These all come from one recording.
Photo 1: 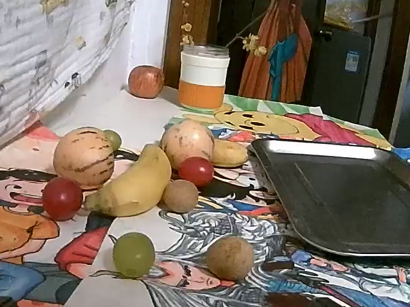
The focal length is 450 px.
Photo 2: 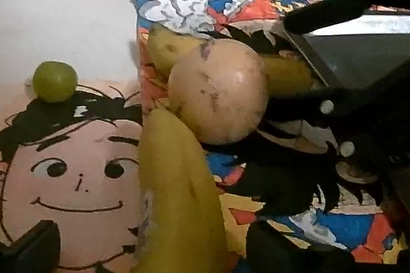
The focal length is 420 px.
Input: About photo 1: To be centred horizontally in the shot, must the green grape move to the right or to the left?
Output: right
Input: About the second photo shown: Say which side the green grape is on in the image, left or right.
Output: left
